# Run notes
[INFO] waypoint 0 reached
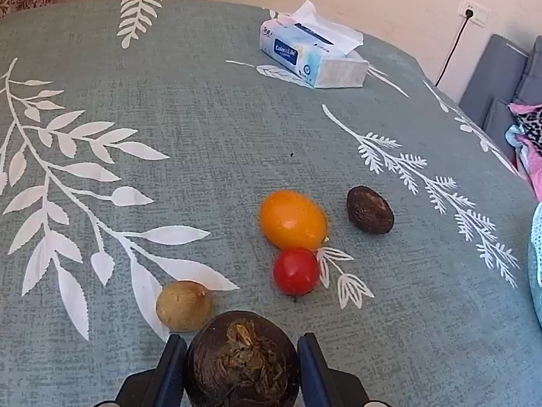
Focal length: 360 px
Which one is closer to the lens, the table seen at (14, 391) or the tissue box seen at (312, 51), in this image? The table
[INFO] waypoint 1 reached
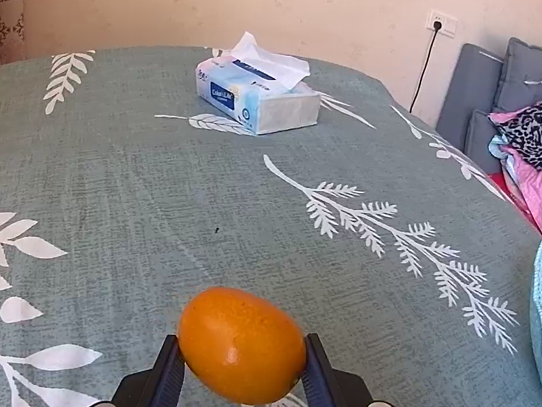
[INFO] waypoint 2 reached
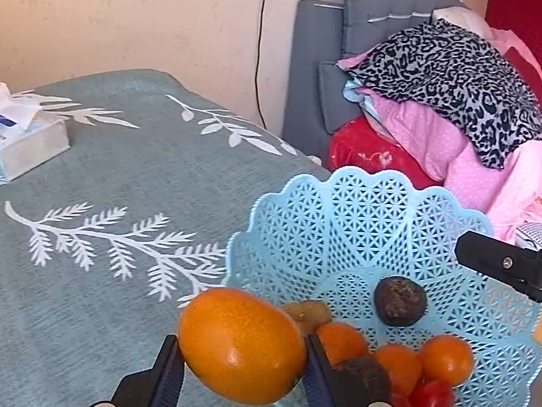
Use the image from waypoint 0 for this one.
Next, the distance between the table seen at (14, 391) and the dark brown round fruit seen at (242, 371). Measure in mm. Approximately 121 mm
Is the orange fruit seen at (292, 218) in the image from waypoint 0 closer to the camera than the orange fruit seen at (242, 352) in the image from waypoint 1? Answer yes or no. No
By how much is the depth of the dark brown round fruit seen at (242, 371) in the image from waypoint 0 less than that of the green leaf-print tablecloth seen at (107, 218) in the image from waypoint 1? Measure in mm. 134 mm
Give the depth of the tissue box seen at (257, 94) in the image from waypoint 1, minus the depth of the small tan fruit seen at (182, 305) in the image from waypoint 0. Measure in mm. 155 mm
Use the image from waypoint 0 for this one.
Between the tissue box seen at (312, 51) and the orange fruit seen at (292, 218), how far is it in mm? Approximately 269 mm
